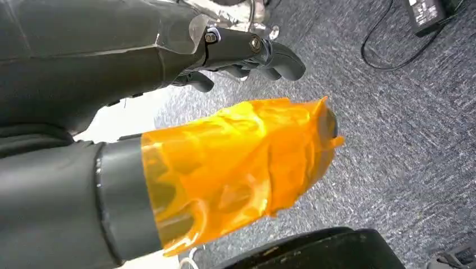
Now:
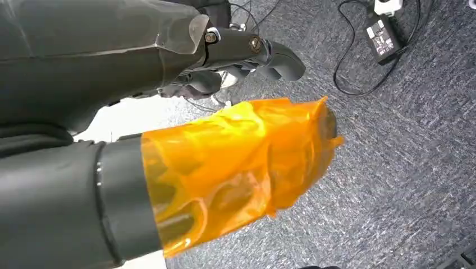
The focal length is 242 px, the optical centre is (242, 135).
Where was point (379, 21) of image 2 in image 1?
out of view
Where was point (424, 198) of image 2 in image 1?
[444, 183]
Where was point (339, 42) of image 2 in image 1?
[373, 9]
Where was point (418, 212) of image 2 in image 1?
[435, 197]
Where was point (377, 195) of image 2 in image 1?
[393, 176]
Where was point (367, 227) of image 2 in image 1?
[378, 207]
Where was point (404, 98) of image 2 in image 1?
[440, 76]
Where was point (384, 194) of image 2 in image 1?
[400, 176]
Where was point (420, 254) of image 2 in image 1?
[430, 238]
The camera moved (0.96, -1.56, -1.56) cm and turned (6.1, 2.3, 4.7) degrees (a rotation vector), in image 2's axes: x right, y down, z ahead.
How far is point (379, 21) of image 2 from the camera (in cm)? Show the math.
Match in image 1: out of view, so can't triangulate
Depth by eye: about 47.6 cm
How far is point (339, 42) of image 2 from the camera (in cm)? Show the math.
Match in image 1: (373, 9)
Lens distortion: small
With the camera's turn undone = (373, 9) rotated by (-6.1, -2.3, -4.7) degrees = (346, 33)
Shift in y = 33 - 42 = -9 px, too small to triangulate
Depth by eye: about 56.9 cm
